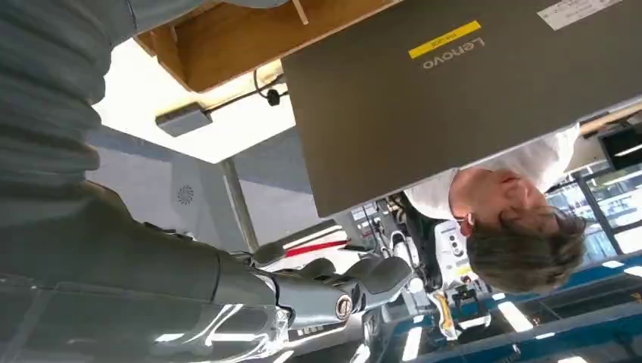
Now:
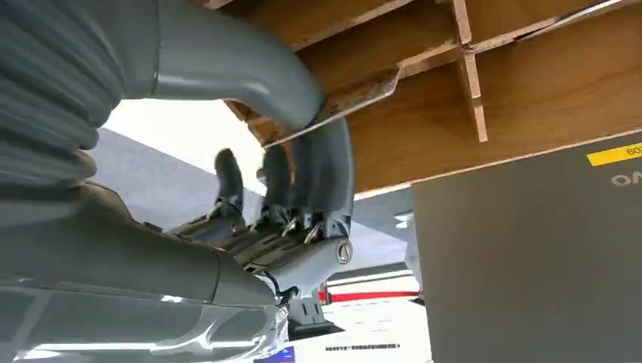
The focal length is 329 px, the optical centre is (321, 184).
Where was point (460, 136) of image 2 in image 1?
[293, 25]
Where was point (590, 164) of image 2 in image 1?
[410, 58]
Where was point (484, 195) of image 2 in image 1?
[344, 94]
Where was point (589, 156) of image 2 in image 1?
[409, 52]
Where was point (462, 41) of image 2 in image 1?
out of view
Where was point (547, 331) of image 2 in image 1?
[388, 172]
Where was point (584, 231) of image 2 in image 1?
[407, 103]
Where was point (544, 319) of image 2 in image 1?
[386, 165]
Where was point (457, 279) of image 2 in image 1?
[330, 157]
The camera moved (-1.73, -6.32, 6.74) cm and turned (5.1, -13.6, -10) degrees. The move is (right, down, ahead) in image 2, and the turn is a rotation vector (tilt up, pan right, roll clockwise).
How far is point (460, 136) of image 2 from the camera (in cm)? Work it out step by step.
Same point in image 1: (293, 25)
Lens distortion: small
With the camera's turn undone = (293, 25) rotated by (-5.1, 13.6, 10) degrees = (396, 62)
Shift in y = 62 - 136 = -74 px
Pixels from centre = 62 - 184 = -122 px
Depth = (focal length * move down - pixels from centre * move ahead) / shift = (329 * (-6.32) - (-122) * 6.74) / (-74) = (-2079.28 - (-822.28)) / (-74) = -1257 / (-74) = 17.0 cm
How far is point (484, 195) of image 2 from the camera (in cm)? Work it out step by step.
Same point in image 1: (344, 94)
Lens distortion: small
With the camera's turn undone = (344, 94) rotated by (-5.1, 13.6, 10) degrees = (437, 133)
Shift in y = 133 - 195 = -62 px
Pixels from centre = 133 - 184 = -51 px
Depth = (focal length * move down - pixels from centre * move ahead) / shift = (329 * (-6.32) - (-51) * 6.74) / (-62) = (-2079.28 - (-343.74)) / (-62) = -1735.54 / (-62) = 28.0 cm
